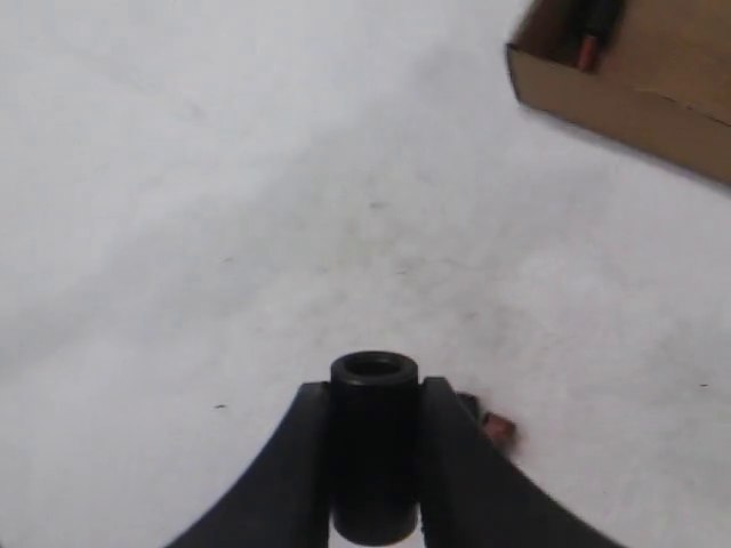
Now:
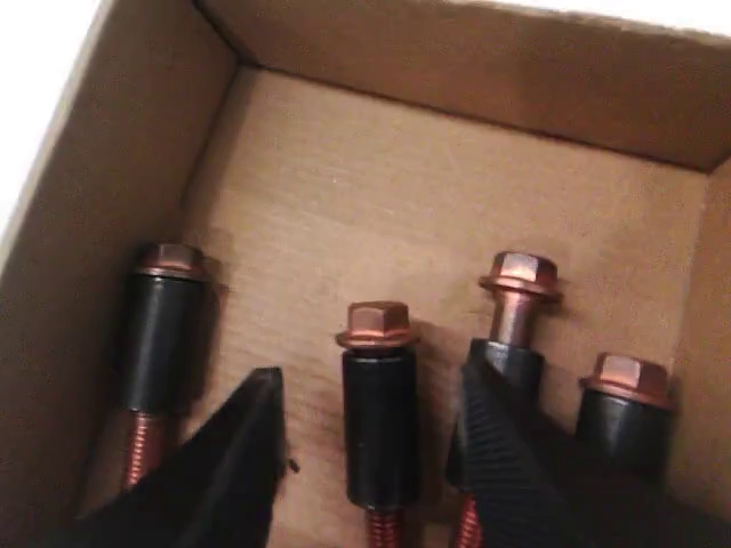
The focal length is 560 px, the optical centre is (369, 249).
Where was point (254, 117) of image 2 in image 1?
out of view
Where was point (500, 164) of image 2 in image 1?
out of view
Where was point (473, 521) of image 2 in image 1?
on the gripper
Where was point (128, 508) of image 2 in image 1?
on the gripper
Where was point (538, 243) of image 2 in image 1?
out of view
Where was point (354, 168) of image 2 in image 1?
out of view
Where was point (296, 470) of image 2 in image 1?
on the gripper
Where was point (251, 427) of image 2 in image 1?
on the gripper
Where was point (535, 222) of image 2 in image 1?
out of view
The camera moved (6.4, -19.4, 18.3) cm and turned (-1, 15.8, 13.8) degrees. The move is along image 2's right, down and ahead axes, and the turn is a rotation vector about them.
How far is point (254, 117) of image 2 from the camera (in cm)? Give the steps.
In image 1: out of view, so can't triangulate
Depth by eye ≈ 16.3 cm
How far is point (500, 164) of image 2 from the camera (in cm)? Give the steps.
In image 1: out of view, so can't triangulate
Depth by eye ≈ 15.0 cm
